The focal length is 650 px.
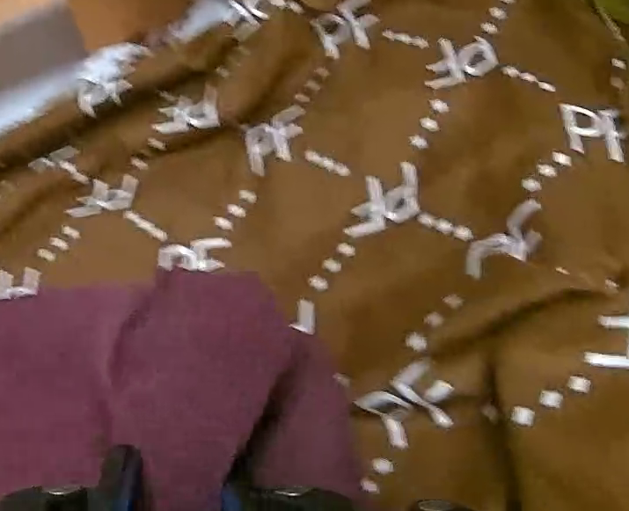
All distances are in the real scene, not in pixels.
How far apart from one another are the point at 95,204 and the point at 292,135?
11.2cm

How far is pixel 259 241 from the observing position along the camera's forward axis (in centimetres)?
30.2

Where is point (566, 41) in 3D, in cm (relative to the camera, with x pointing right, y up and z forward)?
(11.3, 9.3, 26.4)

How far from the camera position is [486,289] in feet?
0.674

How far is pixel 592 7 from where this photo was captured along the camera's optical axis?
26.3 cm

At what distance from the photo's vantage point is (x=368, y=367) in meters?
0.225

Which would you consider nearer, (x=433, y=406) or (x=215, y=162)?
(x=433, y=406)

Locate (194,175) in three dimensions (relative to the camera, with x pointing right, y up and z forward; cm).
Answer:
(-6.1, 4.2, 33.7)

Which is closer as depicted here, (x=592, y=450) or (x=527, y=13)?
(x=592, y=450)

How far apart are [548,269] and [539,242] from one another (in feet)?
0.060

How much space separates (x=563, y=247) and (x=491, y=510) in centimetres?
8.3

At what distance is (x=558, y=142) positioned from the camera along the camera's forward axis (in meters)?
0.235

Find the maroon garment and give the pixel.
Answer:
[29,392]

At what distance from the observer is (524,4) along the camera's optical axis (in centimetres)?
28.0

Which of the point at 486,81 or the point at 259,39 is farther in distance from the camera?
the point at 259,39

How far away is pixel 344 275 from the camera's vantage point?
0.266 m

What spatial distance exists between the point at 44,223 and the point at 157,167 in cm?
6.9

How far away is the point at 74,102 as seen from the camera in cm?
35.7
